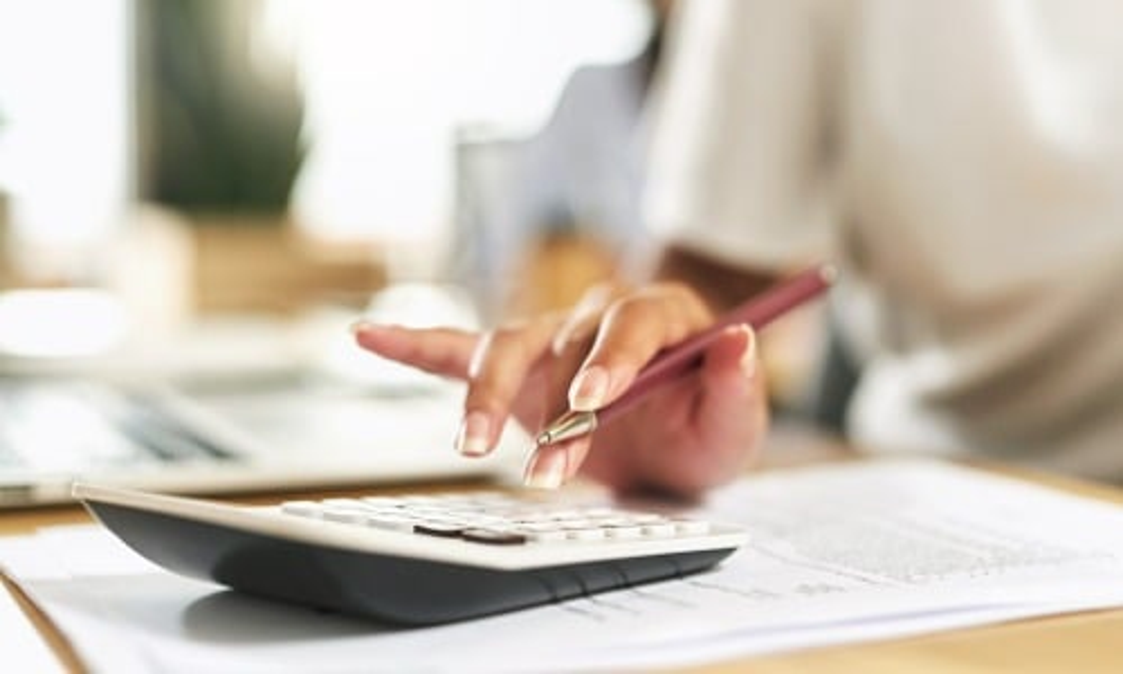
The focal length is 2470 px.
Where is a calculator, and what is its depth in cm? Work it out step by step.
Pixel: (416, 551)
Endpoints: (72, 490), (733, 551)
Apparent size = √((733 - 72)² + (551 - 490)²) = 664 px
Physical size ≈ 17.0 cm
Distance = focal length · physical size / apparent size = 2470 · 17.0 / 664 = 63.2 cm
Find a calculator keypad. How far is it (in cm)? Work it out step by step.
Pixel: (497, 520)
Endpoints: (281, 506), (708, 529)
Apparent size = √((708 - 281)² + (529 - 506)²) = 428 px
Physical size ≈ 11.6 cm
Distance = focal length · physical size / apparent size = 2470 · 11.6 / 428 = 66.9 cm
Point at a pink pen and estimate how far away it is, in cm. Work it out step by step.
Pixel: (695, 351)
Endpoints: (540, 445), (832, 268)
Apparent size = √((832 - 540)² + (445 - 268)²) = 341 px
Physical size ≈ 11.2 cm
Distance = focal length · physical size / apparent size = 2470 · 11.2 / 341 = 81.1 cm
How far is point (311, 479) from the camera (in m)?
0.847
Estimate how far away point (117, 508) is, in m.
0.644
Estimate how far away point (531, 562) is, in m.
0.627
